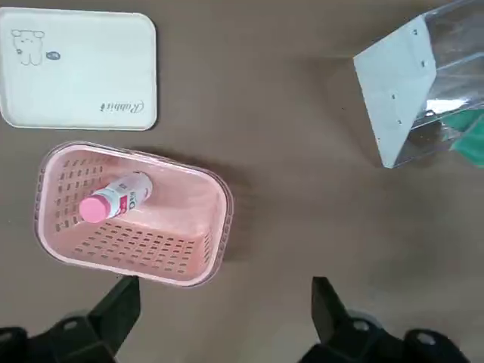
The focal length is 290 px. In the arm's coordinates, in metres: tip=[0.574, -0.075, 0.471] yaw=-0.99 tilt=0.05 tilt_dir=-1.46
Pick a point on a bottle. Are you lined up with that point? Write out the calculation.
Bottle: pixel (110, 202)
Going straight down, the gripper lands at: (233, 176)
Offset right in the picture ≈ -0.181 m
Offset up in the picture ≈ -0.014 m
Picture right, in the arm's axes = (cos(yaw), sin(yaw)) = (cos(-0.99), sin(-0.99)) = (0.549, -0.836)
Picture up, in the arm's axes = (-sin(yaw), cos(yaw)) = (0.836, 0.549)
Move = offset right · picture right + offset up · picture up = -0.181 · (0.549, -0.836) + (-0.014) · (0.836, 0.549) = (-0.111, 0.144) m
Target = tip + move = (0.574, -0.075) + (-0.111, 0.144) = (0.463, 0.069) m
Length of the move = √((-0.111)² + 0.144²) = 0.182 m
Lined up (within 0.02 m)? 0.182 ≥ 0.02, so no
